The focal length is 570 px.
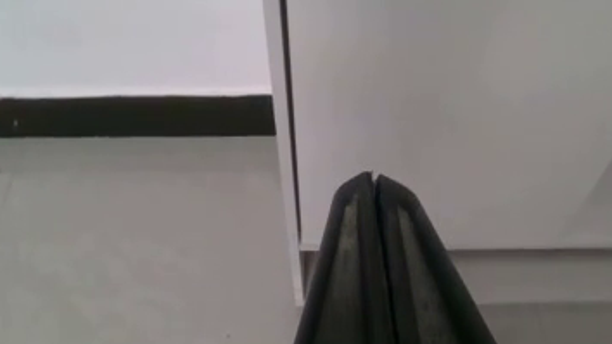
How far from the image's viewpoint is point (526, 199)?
1.405 feet

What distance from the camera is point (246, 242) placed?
634mm

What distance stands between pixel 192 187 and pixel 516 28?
1.507 ft

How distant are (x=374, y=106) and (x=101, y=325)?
394 mm

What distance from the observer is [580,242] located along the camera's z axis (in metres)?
0.48

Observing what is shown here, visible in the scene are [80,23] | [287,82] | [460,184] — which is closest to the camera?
[287,82]

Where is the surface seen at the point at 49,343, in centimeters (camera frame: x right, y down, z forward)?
(-26.3, 17.5, 56.7)

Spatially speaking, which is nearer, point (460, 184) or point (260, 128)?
point (460, 184)

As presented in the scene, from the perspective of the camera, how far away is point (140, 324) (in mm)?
577

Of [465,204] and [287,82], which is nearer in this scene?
[287,82]

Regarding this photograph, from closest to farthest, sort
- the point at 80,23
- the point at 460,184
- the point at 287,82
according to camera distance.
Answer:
the point at 287,82, the point at 460,184, the point at 80,23

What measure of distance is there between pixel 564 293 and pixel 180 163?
0.47 meters

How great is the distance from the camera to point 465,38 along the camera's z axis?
0.31m

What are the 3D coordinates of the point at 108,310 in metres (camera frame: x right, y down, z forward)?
(-0.209, 0.146, 0.587)

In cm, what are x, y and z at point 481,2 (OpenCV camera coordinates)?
(9.1, -8.8, 29.7)

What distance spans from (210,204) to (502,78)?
413mm

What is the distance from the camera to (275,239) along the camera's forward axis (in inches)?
25.08

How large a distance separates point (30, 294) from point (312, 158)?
1.290 feet

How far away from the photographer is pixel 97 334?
57.1 centimetres

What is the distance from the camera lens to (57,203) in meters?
0.67

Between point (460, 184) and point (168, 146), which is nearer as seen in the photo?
point (460, 184)

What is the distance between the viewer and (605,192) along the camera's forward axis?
51.0 centimetres
